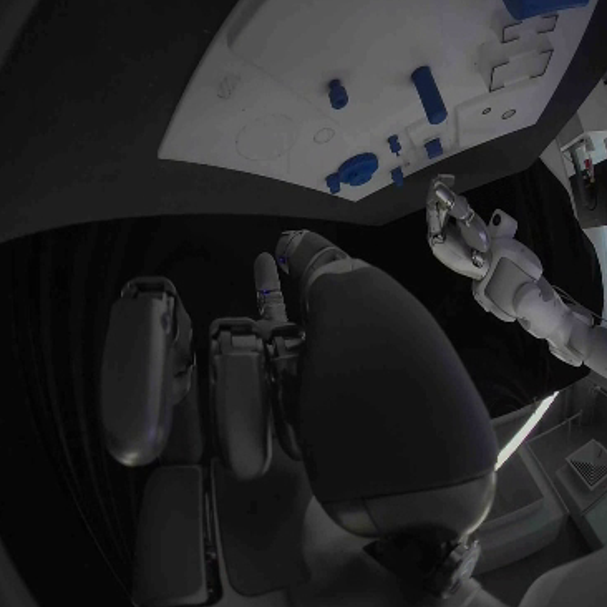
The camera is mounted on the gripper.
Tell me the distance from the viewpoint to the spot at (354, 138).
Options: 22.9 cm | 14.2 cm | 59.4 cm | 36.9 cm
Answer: 22.9 cm
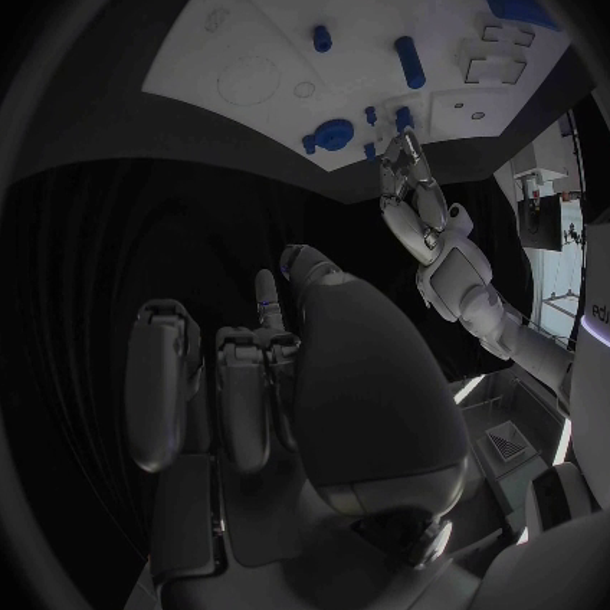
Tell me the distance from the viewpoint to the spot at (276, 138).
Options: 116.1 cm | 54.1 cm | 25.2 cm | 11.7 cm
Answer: 25.2 cm
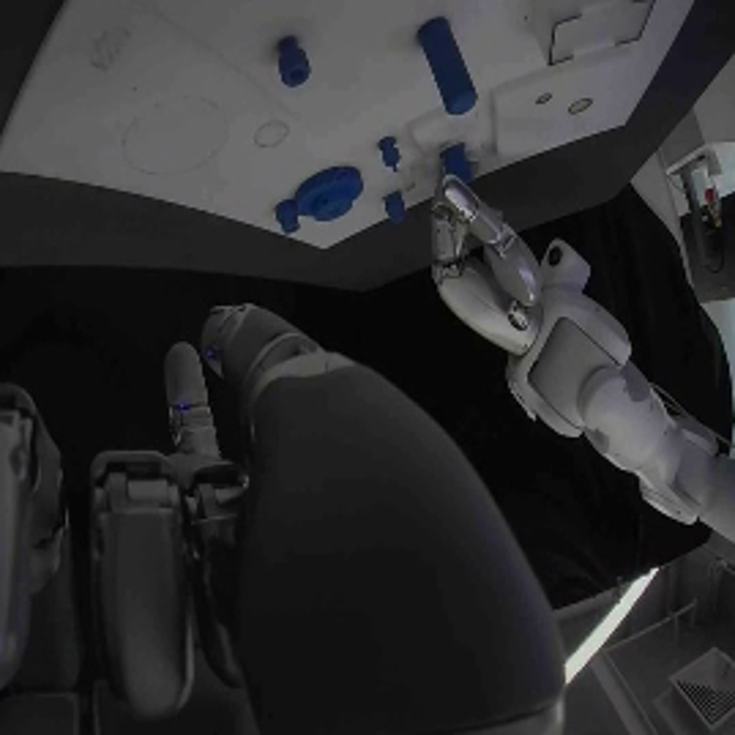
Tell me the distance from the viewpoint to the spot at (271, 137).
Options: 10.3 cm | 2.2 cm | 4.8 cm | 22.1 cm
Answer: 22.1 cm
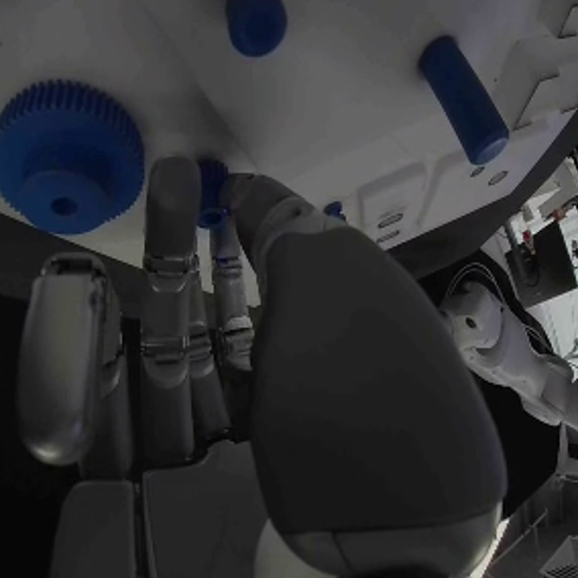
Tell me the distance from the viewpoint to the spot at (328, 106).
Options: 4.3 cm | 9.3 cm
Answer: 9.3 cm
